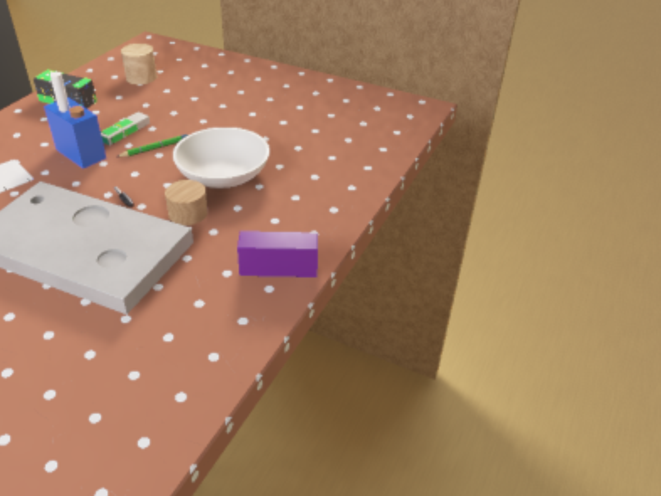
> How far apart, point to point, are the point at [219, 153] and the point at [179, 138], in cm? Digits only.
6.3
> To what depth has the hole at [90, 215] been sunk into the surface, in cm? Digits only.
0.4
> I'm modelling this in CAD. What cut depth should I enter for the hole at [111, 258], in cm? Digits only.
0.3
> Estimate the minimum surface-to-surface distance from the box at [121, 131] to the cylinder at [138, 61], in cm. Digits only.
10.1
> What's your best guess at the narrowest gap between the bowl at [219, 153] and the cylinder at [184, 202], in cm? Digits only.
0.7
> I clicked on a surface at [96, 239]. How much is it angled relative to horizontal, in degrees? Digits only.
0
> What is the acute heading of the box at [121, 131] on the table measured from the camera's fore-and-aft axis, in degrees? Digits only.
32
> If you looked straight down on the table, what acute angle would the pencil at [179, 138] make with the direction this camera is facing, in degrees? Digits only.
56
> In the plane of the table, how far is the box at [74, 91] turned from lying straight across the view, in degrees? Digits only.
22
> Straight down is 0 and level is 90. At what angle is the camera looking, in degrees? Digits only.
50
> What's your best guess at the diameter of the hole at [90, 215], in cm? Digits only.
3.6
